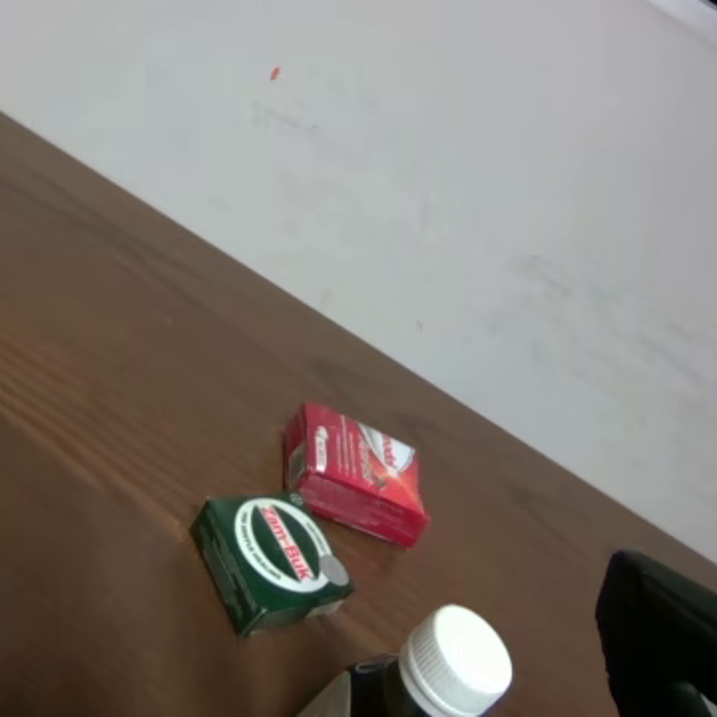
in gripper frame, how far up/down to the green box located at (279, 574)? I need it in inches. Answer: down 5.9
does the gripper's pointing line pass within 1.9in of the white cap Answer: nope
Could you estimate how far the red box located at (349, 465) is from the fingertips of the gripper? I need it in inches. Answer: 11.6
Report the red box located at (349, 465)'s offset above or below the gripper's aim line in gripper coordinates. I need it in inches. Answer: down 6.1
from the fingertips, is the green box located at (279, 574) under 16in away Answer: yep
